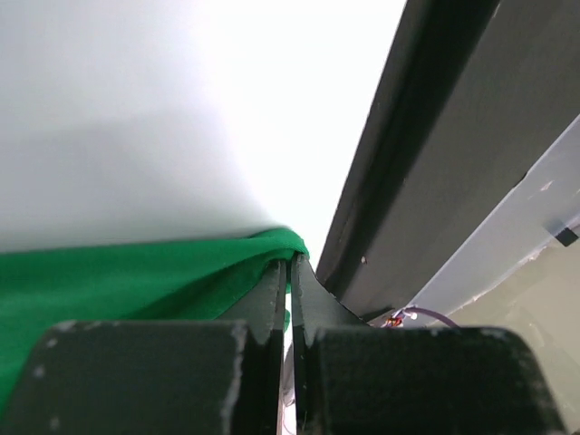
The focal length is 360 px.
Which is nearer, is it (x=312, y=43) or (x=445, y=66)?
(x=312, y=43)

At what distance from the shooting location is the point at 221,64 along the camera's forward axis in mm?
82

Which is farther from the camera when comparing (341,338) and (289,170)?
(289,170)

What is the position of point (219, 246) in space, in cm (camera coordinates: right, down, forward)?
(-2.6, 1.0, 12.1)

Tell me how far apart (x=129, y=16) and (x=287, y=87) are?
4.2 cm

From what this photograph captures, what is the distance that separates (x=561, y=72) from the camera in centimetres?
15.6

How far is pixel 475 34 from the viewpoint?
4.47 inches

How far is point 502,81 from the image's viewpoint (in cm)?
14.0

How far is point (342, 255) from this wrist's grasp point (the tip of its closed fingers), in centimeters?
7.6

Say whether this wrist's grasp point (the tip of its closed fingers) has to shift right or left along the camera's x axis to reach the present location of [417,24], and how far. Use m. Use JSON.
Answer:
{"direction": "right", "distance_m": 0.039}

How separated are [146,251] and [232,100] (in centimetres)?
5.4

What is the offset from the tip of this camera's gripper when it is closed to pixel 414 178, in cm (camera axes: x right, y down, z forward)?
(6.0, -3.6, 1.9)

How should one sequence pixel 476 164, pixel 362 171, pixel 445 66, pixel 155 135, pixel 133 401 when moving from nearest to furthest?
1. pixel 133 401
2. pixel 155 135
3. pixel 445 66
4. pixel 362 171
5. pixel 476 164

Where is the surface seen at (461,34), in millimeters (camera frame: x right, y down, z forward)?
(54, -59, 112)

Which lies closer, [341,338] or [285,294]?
[341,338]

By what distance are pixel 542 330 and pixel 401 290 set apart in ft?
3.807

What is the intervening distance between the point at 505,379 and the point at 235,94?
8.3 centimetres

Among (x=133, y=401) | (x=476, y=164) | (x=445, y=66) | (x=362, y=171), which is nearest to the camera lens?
(x=133, y=401)

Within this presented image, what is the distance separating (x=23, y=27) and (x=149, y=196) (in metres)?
0.050

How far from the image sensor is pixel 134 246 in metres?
0.106

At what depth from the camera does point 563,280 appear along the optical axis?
109.9cm

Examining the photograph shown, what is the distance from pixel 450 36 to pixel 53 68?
4.36 inches

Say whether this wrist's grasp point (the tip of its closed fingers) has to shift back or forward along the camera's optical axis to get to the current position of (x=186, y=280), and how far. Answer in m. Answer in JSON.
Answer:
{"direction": "back", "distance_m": 0.031}

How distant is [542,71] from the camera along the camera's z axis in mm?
147

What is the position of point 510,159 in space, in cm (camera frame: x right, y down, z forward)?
(13.0, -3.4, 20.8)

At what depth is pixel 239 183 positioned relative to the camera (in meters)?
0.116

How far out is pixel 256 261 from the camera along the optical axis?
0.431 ft
